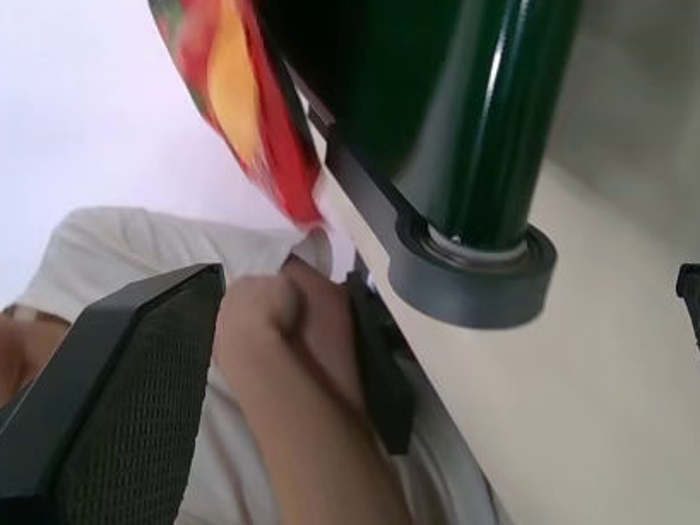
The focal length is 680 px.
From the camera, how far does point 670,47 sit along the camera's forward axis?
6.31 inches

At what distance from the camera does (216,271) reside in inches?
3.99

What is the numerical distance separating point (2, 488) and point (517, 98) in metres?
0.078

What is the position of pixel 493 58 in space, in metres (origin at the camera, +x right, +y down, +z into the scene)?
(0.021, -0.029, 0.095)

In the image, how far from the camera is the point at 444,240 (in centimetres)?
10.6

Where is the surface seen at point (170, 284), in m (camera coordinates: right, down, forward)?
(-0.023, 0.003, 0.089)

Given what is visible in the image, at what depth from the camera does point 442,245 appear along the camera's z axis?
4.19 inches

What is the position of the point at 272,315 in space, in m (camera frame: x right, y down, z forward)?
(-0.063, 0.044, 0.571)

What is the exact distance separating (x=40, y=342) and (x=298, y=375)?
258 millimetres

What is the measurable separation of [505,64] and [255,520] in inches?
24.72

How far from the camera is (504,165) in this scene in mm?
99

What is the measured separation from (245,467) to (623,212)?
54.5 cm

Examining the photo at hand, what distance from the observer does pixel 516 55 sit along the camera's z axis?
0.094 meters

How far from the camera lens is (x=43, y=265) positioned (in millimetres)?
712

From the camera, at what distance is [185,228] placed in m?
0.752

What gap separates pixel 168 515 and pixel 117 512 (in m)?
0.014

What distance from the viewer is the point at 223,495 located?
2.118 feet
